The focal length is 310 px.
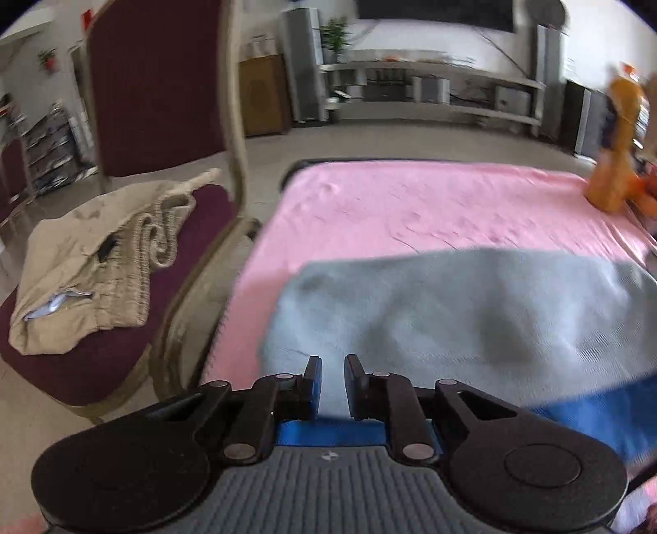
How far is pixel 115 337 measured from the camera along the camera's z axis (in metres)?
0.22

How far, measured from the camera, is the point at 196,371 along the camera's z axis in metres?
0.26

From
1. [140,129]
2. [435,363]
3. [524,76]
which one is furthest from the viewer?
[524,76]

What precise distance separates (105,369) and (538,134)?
105.40 inches

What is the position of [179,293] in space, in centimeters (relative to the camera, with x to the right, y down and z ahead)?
(-15.9, 0.3, 29.4)

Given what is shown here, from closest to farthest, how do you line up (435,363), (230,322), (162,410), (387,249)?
1. (162,410)
2. (435,363)
3. (230,322)
4. (387,249)

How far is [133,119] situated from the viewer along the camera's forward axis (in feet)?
1.34

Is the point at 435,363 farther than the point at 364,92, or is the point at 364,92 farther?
the point at 364,92

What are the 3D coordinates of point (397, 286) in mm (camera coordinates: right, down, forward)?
(55, -3, 253)

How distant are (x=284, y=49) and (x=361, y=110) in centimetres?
74.2

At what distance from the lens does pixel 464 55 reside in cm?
159.2

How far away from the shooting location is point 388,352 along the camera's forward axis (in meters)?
0.22

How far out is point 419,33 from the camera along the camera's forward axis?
5.103 feet

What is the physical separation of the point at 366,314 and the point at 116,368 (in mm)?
224

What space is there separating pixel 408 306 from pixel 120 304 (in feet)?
0.79

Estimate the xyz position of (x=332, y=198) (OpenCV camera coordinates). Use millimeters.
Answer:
(1, -137, 443)

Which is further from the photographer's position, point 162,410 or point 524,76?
point 524,76

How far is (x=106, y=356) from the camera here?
8.24 inches

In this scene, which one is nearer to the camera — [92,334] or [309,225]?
[92,334]

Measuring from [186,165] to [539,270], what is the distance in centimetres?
52.7

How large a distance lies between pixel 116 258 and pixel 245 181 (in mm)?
270

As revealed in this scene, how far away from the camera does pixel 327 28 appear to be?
5.208ft

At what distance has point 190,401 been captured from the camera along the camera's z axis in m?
0.08
